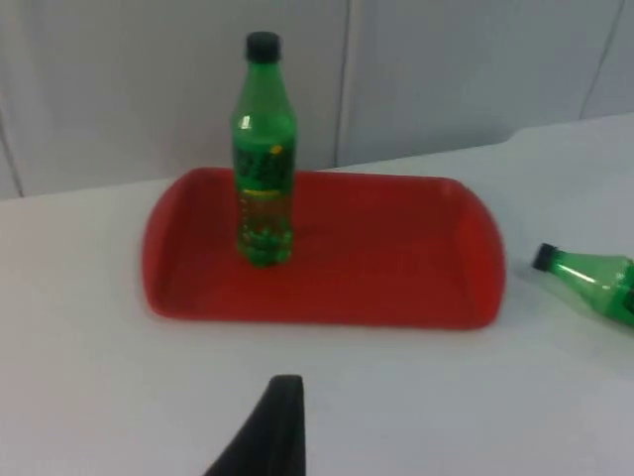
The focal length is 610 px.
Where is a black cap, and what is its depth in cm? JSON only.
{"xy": [263, 44], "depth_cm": 51.3}
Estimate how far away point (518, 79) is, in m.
0.867
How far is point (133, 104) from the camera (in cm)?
70.2
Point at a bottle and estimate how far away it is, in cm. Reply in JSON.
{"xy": [263, 119], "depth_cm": 54.5}
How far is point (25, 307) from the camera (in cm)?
59.5
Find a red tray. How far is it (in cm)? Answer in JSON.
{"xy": [392, 250], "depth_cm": 68.7}
